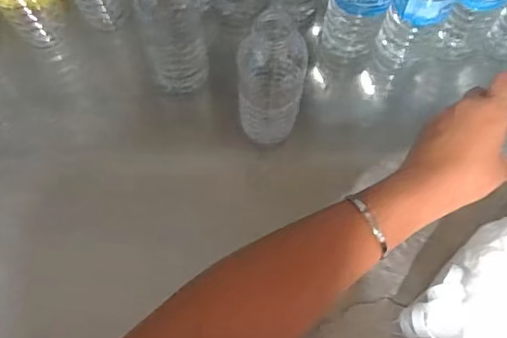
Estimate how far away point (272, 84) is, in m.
0.446
